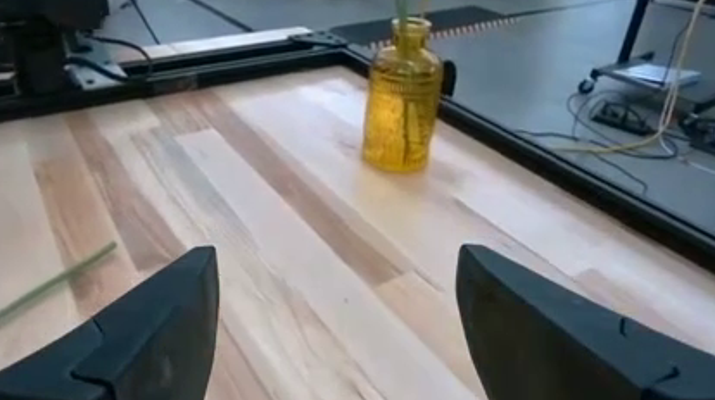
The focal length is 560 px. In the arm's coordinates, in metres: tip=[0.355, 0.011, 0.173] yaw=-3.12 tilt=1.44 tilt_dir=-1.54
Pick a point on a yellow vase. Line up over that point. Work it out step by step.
Yellow vase: pixel (408, 69)
Going straight down, the gripper lands: below the image
Error right in the image ≈ 0.090 m
Error up in the image ≈ 0.374 m
Image right, in the arm's axes = (cos(yaw), sin(yaw)) = (cos(-3.12), sin(-3.12)) = (-1.000, -0.022)
Image up, in the arm's axes = (-sin(yaw), cos(yaw)) = (0.022, -1.000)
Move = error right × image right + error up × image up = 0.090 × (-1.000, -0.022) + 0.374 × (0.022, -1.000) = (-0.082, -0.376) m
Target = tip + move = (0.355, 0.011) + (-0.082, -0.376) = (0.273, -0.365) m
Distance to move = √((-0.082)² + (-0.376)²) = 0.385 m
Already lined up (within 0.02 m)? 0.385 ≥ 0.02, so no
